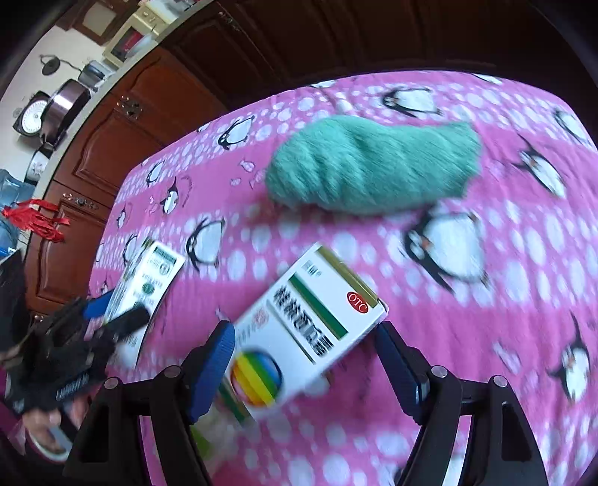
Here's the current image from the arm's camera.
<question>Determine the distance from the spot at pixel 259,226 to the rolled green towel at 374,165. Reply in plain English.</question>
<answer>As the crow flies, the spot at pixel 259,226 to the rolled green towel at 374,165 is 9.9cm.</answer>
<question>Could you tell me how far apart the spot at pixel 372,374 and the spot at pixel 277,240 really are? Reply in plain English.</question>
<answer>The distance from the spot at pixel 372,374 to the spot at pixel 277,240 is 10.8cm.</answer>
<question>Depth reading at the spot at pixel 313,299? Reply in plain English.</question>
<answer>The spot at pixel 313,299 appears at a camera distance of 11.2cm.</answer>
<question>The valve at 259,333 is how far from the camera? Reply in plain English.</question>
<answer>I don't see any valve in this image.</answer>
<question>How far into the scene is the white medicine box at 299,337, counting from the camera? Reply in plain English.</question>
<answer>The estimated depth of the white medicine box at 299,337 from the camera is 10.8cm.</answer>
